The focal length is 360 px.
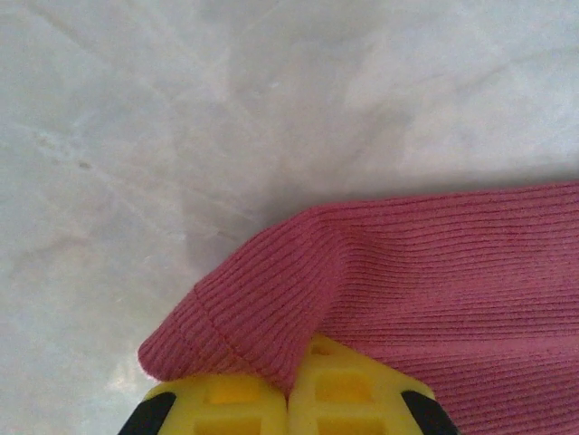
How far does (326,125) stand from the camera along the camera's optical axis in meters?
0.066

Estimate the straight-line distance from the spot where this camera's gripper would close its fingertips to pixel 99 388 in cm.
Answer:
6.1

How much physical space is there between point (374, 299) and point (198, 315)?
0.134 ft

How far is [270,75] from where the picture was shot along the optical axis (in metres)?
0.062

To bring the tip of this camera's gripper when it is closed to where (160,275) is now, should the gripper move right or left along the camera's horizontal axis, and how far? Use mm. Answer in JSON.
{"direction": "left", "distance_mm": 30}

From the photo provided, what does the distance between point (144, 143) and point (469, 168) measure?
64 mm

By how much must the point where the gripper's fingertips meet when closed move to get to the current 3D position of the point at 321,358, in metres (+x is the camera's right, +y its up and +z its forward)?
(0.007, 0.006, -0.017)

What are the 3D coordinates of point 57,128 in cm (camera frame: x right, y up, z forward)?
(-4.3, 1.7, 6.6)

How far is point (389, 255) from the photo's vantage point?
7.8 cm

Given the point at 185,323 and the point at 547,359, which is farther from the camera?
the point at 547,359

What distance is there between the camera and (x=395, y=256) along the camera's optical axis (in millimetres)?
78

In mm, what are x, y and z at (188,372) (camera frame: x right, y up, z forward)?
(-18, -29, 68)

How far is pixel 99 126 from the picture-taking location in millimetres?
66

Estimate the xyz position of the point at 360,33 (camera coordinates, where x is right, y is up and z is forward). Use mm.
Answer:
(13, 31, 58)

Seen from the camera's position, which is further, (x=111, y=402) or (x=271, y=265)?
(x=111, y=402)

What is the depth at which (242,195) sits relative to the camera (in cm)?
7.4

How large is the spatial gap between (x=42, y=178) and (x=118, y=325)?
1.68 inches

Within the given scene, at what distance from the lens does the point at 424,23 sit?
0.058m

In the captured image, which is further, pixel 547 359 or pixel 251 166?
pixel 547 359

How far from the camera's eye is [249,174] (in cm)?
7.1

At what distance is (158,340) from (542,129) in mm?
84

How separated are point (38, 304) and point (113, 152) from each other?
0.050 meters

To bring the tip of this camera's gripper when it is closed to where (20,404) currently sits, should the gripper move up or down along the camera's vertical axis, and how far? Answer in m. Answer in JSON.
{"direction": "down", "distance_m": 0.023}

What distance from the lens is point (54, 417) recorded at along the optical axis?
0.115m

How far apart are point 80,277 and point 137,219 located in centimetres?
2.4
